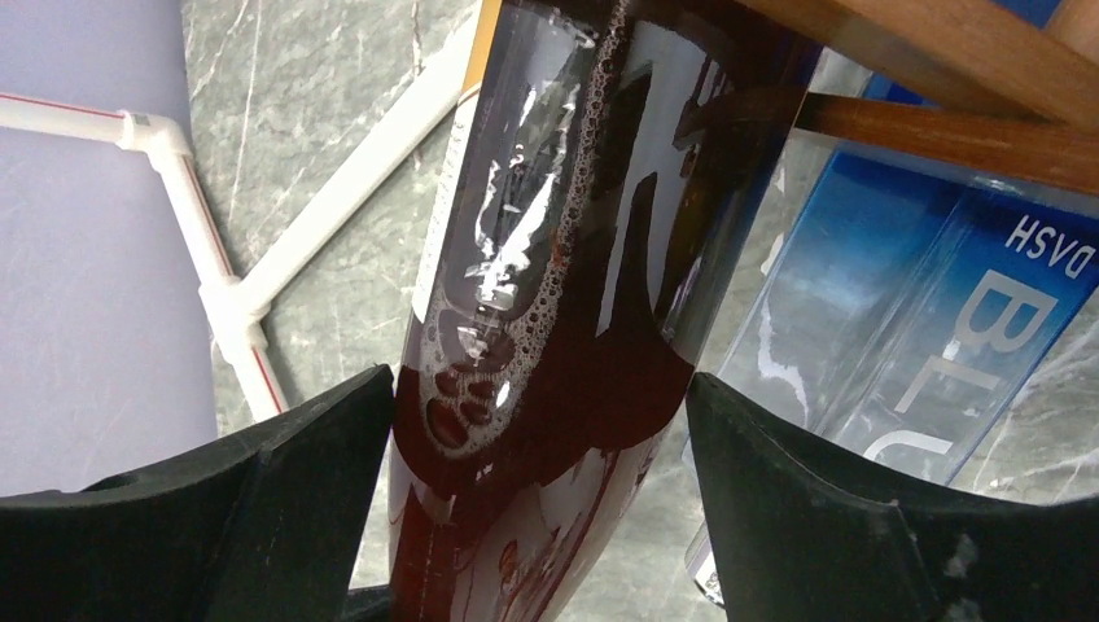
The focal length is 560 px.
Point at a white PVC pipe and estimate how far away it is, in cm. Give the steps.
Location: (421, 109)
Edge pixels: (352, 153), (384, 180)
Apparent size = √((384 - 352)² + (180 - 153)²) = 42 px
Actual size ≈ 2.6 cm
Distance from the camera = focal length × actual size / apparent size = 560 × 2.6 / 42 = 34.7 cm
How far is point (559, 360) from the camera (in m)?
0.11
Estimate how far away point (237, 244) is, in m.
0.48
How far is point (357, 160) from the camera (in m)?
0.36
